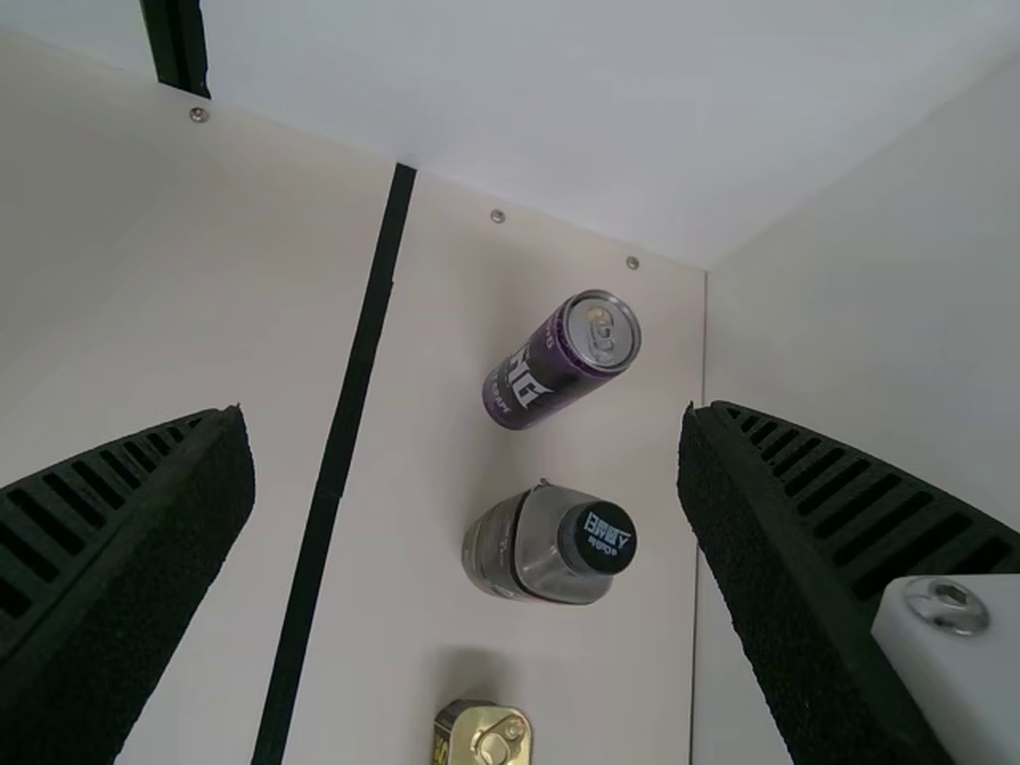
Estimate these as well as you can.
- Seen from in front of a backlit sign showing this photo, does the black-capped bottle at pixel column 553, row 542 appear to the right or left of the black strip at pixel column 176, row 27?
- right
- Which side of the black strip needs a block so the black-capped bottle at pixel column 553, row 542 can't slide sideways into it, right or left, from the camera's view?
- right
